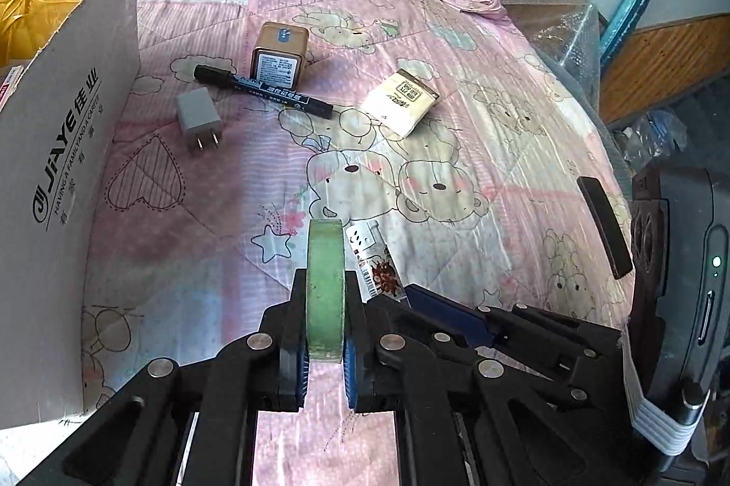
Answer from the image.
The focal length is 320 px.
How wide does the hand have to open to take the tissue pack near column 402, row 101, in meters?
Around 0.054 meters across.
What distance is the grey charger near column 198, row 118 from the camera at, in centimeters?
About 22.8 centimeters.
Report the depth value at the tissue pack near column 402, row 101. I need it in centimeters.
I'd say 29.7 centimeters.
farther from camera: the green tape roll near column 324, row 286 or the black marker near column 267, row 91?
The black marker, it's more distant.
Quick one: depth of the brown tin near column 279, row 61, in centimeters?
The brown tin near column 279, row 61 sits about 26.5 centimeters away.
